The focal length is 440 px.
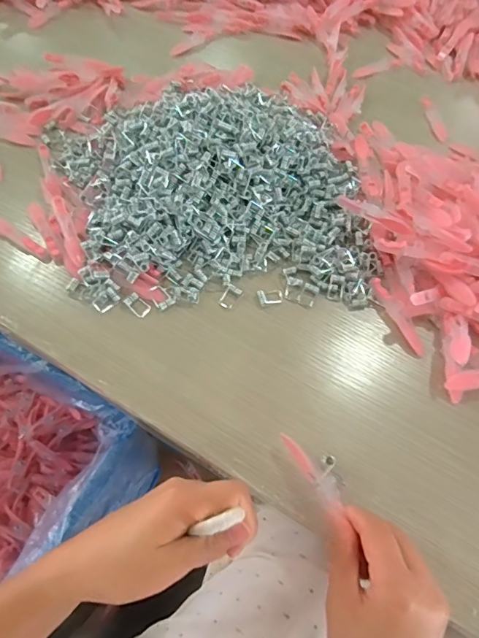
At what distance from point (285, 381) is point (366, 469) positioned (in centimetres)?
9.0

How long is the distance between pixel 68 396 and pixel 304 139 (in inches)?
21.92

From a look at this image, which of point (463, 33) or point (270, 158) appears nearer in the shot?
point (270, 158)

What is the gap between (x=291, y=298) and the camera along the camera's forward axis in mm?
402

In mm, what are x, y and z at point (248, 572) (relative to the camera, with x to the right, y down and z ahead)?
(7, 206, 358)

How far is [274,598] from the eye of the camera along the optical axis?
1.088ft

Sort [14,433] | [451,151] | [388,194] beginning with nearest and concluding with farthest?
[388,194], [451,151], [14,433]

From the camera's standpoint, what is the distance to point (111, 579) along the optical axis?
25.0 cm

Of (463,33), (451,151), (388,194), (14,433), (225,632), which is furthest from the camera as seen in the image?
(14,433)

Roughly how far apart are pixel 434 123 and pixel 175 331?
1.334 ft

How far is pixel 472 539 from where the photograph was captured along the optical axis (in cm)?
30.8

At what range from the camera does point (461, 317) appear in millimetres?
376

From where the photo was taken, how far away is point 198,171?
1.369 ft

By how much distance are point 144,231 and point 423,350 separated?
0.27 m

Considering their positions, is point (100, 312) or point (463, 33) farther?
point (463, 33)

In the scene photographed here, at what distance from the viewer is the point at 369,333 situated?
0.39 metres

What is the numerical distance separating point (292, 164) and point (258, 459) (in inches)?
11.26

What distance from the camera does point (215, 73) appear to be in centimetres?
52.2

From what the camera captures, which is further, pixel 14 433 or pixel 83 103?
pixel 14 433

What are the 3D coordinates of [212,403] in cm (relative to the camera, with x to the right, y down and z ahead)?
(-2.2, 6.8, 35.7)

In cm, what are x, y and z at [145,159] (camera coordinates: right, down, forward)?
(-9.1, -15.5, 42.8)

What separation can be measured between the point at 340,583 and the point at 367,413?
0.13m

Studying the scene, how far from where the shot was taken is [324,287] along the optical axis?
1.323ft
